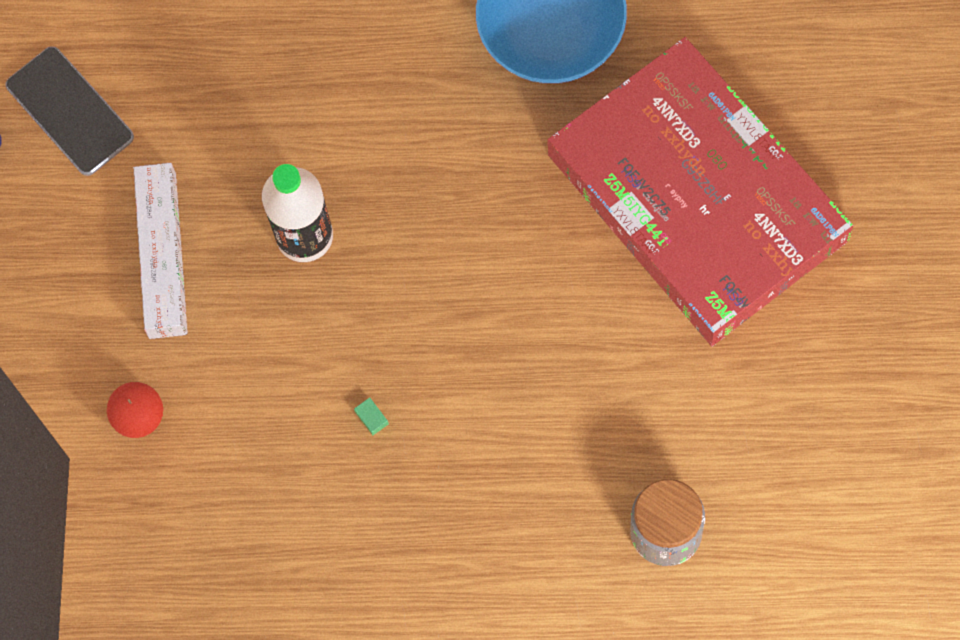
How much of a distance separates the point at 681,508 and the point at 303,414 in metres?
0.452

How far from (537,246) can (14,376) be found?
2.023 feet

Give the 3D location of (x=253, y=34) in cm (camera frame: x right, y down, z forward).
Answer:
(-26.9, -33.9, 307.7)

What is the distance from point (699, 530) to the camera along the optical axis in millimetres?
2792

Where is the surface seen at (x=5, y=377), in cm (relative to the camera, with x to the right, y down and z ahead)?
(-45.3, 5.5, 247.3)

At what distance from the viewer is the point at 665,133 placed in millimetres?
2959

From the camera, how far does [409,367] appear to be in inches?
115.87

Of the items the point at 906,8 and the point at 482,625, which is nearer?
the point at 482,625

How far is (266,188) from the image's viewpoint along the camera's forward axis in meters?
2.864

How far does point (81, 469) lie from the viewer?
292.3 cm

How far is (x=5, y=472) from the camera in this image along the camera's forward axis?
2.473 meters

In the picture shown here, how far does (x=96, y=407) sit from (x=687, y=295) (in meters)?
0.682

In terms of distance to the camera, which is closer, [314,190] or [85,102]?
[314,190]

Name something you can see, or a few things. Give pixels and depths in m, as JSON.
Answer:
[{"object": "block", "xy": [371, 416], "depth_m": 2.911}, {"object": "bottle", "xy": [297, 213], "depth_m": 2.854}]

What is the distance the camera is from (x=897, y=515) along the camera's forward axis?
2.868 meters

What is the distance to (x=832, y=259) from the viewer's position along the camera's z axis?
296.1cm

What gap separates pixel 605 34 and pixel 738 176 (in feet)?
0.804
